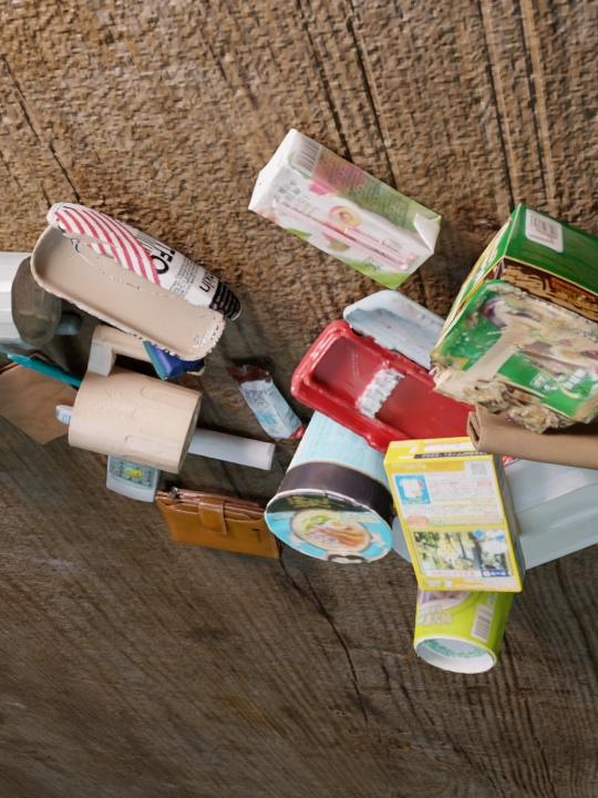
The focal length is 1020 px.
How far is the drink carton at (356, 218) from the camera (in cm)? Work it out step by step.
Edges: (265, 164), (428, 258)
Physical span ≈ 12.7 cm
Span in the image = √((428 − 265)² + (258 − 164)²) = 188 px
Depth = focal length × physical span / span in the image = 1020 × 12.7 / 188 = 68.9 cm
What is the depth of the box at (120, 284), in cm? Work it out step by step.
Edges: (41, 233), (223, 330)
Physical span ≈ 16.1 cm
Span in the image = √((223 − 41)² + (330 − 233)²) = 206 px
Depth = focal length × physical span / span in the image = 1020 × 16.1 / 206 = 79.7 cm
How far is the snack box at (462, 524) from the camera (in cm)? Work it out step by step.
Edges: (435, 438), (475, 590)
Physical span ≈ 12.6 cm
Span in the image = √((475 − 435)² + (590 − 438)²) = 157 px
Depth = focal length × physical span / span in the image = 1020 × 12.6 / 157 = 81.9 cm
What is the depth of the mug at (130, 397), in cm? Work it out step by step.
Edges: (134, 336), (101, 454)
Physical span ≈ 11.1 cm
Span in the image = √((134 − 101)² + (454 − 336)²) = 123 px
Depth = focal length × physical span / span in the image = 1020 × 11.1 / 123 = 92.0 cm
